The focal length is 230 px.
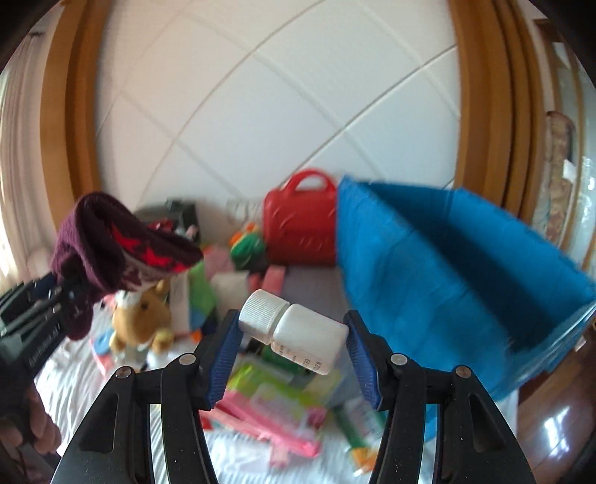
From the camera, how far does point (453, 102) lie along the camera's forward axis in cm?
55.9

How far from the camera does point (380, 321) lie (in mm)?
290

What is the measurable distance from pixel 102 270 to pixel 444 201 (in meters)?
0.780

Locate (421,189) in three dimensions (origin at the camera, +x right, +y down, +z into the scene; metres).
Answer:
(0.369, -0.189, 0.575)

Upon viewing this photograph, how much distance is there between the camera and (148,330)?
1.006 ft

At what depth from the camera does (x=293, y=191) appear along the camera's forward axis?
25.48 inches

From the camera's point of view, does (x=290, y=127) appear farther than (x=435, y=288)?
Yes

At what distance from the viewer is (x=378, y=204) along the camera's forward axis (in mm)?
339

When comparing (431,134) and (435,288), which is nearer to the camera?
(435,288)

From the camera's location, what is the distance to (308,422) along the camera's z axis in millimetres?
284

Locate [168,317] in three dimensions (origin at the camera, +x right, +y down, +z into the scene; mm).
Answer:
(-221, 110, 350)

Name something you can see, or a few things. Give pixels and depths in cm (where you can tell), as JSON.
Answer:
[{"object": "white bottle", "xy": [298, 328], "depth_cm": 10.0}, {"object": "blue bin", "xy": [466, 283]}]

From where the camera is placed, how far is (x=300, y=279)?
68.1cm

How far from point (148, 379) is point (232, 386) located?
270 mm

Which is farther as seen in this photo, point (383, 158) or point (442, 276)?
point (383, 158)

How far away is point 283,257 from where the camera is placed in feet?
2.332

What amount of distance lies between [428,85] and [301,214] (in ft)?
2.205

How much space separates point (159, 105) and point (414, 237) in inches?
36.13
